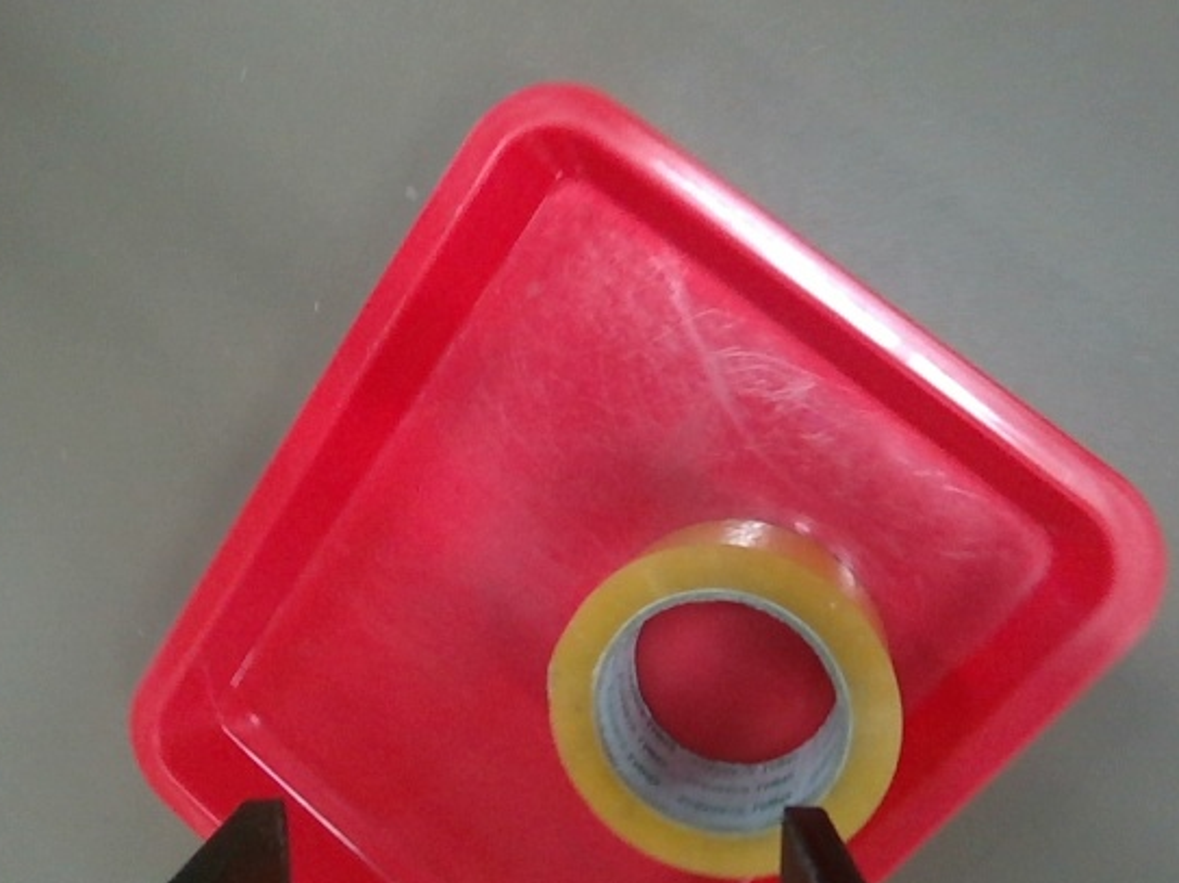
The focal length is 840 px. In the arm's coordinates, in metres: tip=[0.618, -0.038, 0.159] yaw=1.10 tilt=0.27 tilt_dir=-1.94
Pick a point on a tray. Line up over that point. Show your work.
Tray: pixel (400, 541)
Where the gripper would land: (676, 618)
Gap right in the image ≈ -0.113 m
Gap up in the image ≈ 0.026 m
Image right, in the arm's axes = (cos(yaw), sin(yaw)) = (cos(1.10), sin(1.10)) = (0.454, 0.891)
Image up, in the arm's axes = (-sin(yaw), cos(yaw)) = (-0.891, 0.454)
Move = gap right × image right + gap up × image up = -0.113 × (0.454, 0.891) + 0.026 × (-0.891, 0.454) = (-0.074, -0.089) m
Target = tip + move = (0.618, -0.038) + (-0.074, -0.089) = (0.544, -0.127) m
Length of the move = √((-0.074)² + (-0.089)²) = 0.116 m
Lined up before moving (within 0.02 m)? 0.116 ≥ 0.02, so no
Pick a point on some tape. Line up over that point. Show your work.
Tape: pixel (728, 695)
Where the gripper would land: (676, 618)
Gap right in the image ≈ 0.019 m
Gap up in the image ≈ -0.029 m
Image right, in the arm's axes = (cos(yaw), sin(yaw)) = (cos(1.10), sin(1.10)) = (0.454, 0.891)
Image up, in the arm's axes = (-sin(yaw), cos(yaw)) = (-0.891, 0.454)
Move = gap right × image right + gap up × image up = 0.019 × (0.454, 0.891) + (-0.029) × (-0.891, 0.454) = (0.034, 0.004) m
Target = tip + move = (0.618, -0.038) + (0.034, 0.004) = (0.652, -0.034) m
Length of the move = √(0.034² + 0.004²) = 0.034 m
Lined up before moving (within 0.02 m)? 0.034 ≥ 0.02, so no
